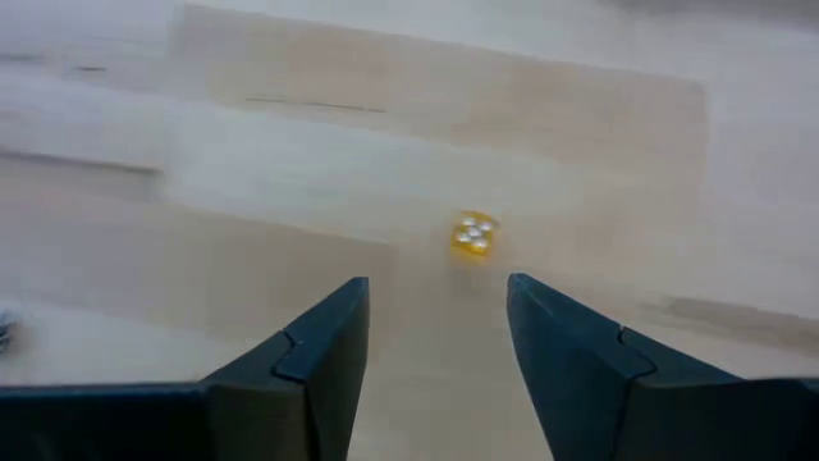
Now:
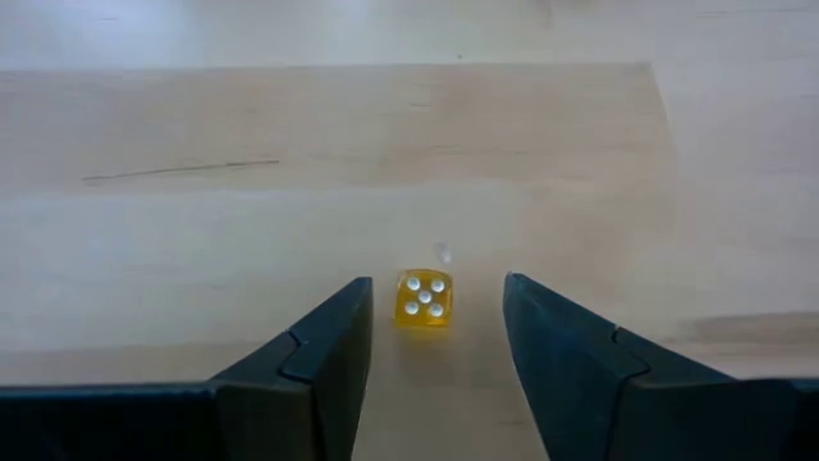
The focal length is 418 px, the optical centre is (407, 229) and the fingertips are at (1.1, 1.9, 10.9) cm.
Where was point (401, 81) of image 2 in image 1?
[495, 65]
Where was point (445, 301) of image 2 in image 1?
[489, 238]
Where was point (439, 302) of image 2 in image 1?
[485, 237]
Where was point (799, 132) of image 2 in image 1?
out of view
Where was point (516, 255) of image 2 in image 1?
[542, 223]
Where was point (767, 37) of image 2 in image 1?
out of view
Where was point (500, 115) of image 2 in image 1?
[566, 107]
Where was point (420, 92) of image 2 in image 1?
[507, 77]
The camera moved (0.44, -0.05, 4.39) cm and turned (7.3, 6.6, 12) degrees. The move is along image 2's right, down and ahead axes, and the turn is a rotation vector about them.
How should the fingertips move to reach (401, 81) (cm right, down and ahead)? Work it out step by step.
Same point in image 1: (495, 65)
Lens distortion: small
Corrected for the turn = (495, 65) rotated by (-7.3, -6.6, -12) degrees = (415, 116)
Disparity in y = 116 - 81 = 35 px
Pixels from centre = 116 - 229 = -113 px
Depth = (focal length * move down - pixels from centre * move ahead) / disparity = (418 * (-0.05) - (-113) * 4.39) / 35 = (-20.9 - (-496.07)) / 35 = 475.17 / 35 = 13.6 cm
Right of the camera = (x - centre x) * depth / focal length = (401 - 407) * 13.6 / 418 = -0.2 cm
Down from the camera = (y - centre y) * depth / focal length = (81 - 229) * 13.6 / 418 = -4.8 cm
Offset = (right, down, depth) - fingertips = (-0.2, -4.8, 13.6) - (1.1, 1.9, 10.9) = (-1.3, -6.7, 2.7) cm
Between the fingers? no
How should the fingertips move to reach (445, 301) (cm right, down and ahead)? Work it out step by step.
Same point in image 1: (489, 238)
Lens distortion: small
Corrected for the turn = (489, 238) rotated by (-7.3, -6.6, -12) degrees = (446, 279)
Disparity in y = 279 - 301 = -22 px
Pixels from centre = 279 - 229 = 50 px
Depth = (focal length * move down - pixels from centre * move ahead) / disparity = (418 * (-0.05) - 50 * 4.39) / (-22) = (-20.9 - 219.5) / (-22) = -240.4 / (-22) = 10.9 cm
Right of the camera = (x - centre x) * depth / focal length = (445 - 407) * 10.9 / 418 = 1.0 cm
Down from the camera = (y - centre y) * depth / focal length = (301 - 229) * 10.9 / 418 = 1.9 cm
Offset = (right, down, depth) - fingertips = (1.0, 1.9, 10.9) - (1.1, 1.9, 10.9) = (-0.1, 0.0, 0.0) cm
Between the fingers? yes
